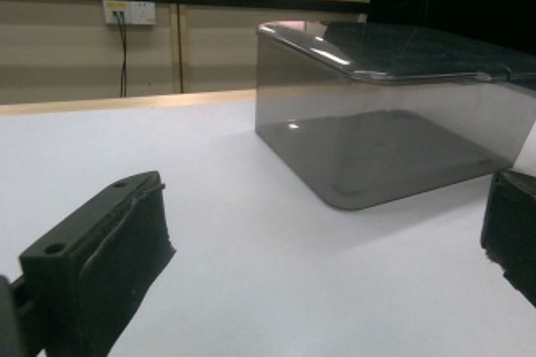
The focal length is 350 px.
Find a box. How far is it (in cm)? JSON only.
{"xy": [399, 105], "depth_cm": 22.5}
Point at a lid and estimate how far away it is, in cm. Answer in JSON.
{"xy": [380, 54], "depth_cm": 24.9}
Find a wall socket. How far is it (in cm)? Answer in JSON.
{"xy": [138, 12], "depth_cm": 125.5}
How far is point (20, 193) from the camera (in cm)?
24.1
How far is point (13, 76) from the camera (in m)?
1.186
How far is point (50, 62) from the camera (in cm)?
121.6
